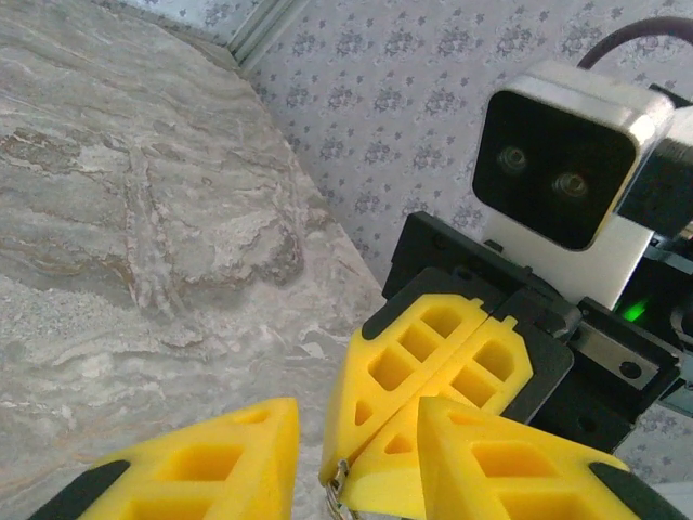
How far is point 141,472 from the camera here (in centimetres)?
6.1

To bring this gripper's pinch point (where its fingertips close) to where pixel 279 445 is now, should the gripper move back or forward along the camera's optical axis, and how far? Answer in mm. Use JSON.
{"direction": "back", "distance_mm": 19}

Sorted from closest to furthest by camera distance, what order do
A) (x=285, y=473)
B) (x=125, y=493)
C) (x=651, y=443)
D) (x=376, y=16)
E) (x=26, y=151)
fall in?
(x=125, y=493) → (x=285, y=473) → (x=26, y=151) → (x=651, y=443) → (x=376, y=16)

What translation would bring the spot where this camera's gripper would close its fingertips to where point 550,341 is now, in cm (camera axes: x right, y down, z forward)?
(5.7, -1.1, 3.2)

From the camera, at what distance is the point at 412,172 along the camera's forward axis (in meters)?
0.703

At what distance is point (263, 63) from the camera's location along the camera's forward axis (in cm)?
77.9

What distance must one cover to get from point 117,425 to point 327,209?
0.462m

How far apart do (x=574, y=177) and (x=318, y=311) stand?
442 mm

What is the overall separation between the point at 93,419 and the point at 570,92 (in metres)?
0.328

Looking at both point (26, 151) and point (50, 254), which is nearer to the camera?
point (50, 254)

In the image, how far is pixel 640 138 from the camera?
99 millimetres

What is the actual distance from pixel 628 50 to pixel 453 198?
11.53 inches

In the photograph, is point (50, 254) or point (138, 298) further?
point (138, 298)

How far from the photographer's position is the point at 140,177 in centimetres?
42.9

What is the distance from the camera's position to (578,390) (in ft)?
0.472

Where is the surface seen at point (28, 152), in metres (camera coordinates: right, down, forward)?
(-0.269, -0.090, 0.350)

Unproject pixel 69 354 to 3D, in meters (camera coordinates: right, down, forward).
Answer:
(-0.198, 0.066, 0.295)

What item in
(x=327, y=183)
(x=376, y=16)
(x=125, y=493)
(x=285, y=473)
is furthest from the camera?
(x=327, y=183)

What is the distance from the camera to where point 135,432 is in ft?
0.987

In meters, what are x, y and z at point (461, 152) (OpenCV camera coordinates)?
(0.172, -0.169, 0.662)

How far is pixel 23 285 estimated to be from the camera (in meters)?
0.295

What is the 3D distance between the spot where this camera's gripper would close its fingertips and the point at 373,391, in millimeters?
21

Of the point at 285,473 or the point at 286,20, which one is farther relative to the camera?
the point at 286,20

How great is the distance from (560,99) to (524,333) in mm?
66

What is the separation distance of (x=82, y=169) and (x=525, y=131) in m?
0.397

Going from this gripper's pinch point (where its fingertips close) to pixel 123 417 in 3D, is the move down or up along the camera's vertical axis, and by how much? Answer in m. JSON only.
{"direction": "down", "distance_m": 0.077}

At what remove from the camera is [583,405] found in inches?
5.57
